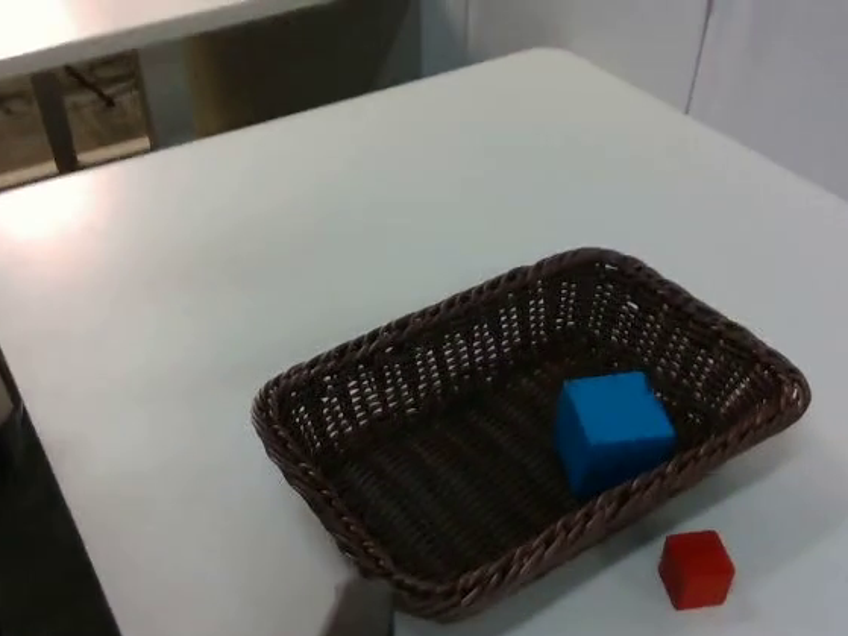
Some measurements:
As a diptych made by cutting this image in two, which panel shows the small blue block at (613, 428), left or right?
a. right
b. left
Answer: a
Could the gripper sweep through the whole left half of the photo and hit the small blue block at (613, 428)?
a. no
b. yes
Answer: a
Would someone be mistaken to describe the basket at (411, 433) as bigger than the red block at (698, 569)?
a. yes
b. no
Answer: b
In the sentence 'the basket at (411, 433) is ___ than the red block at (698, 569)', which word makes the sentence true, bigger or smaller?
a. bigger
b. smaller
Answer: a
